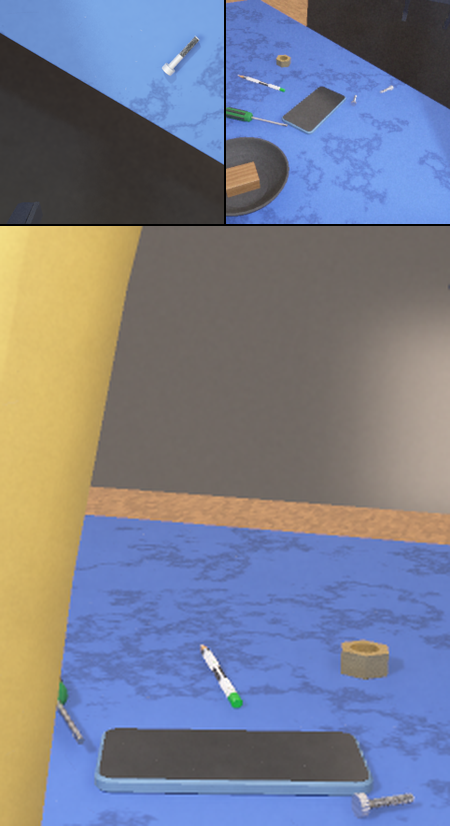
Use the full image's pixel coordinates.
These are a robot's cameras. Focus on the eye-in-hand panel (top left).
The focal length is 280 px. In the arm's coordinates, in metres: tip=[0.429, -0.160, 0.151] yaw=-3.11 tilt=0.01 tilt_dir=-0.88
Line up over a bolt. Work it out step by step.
Bolt: pixel (179, 57)
Going straight down, the gripper lands at: (141, 58)
Error right in the image ≈ 0.033 m
Error up in the image ≈ 0.005 m
Image right, in the arm's axes = (cos(yaw), sin(yaw)) = (cos(-3.11), sin(-3.11)) = (-1.000, -0.032)
Image up, in the arm's axes = (-sin(yaw), cos(yaw)) = (0.032, -1.000)
Move = error right * image right + error up * image up = 0.033 * (-1.000, -0.032) + 0.005 * (0.032, -1.000) = (-0.033, -0.006) m
Target = tip + move = (0.429, -0.160) + (-0.033, -0.006) = (0.396, -0.166) m
Distance to move = sqrt((-0.033)^2 + (-0.006)^2) = 0.034 m
Lined up before the move (within 0.02 m)? 0.034 >= 0.02, so no
